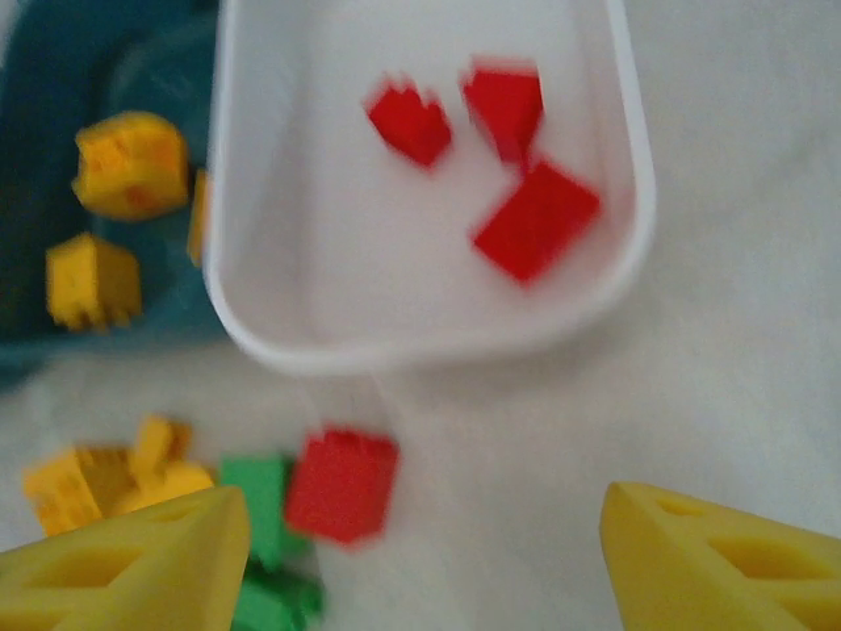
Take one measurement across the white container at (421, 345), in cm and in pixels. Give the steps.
Actual span ≈ 16.3 cm
Edge pixels: (216, 187), (655, 187)
Span in the image = 655 - 216 = 439 px
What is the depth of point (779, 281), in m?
0.195
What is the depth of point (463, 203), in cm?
24.5
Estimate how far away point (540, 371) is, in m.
0.217
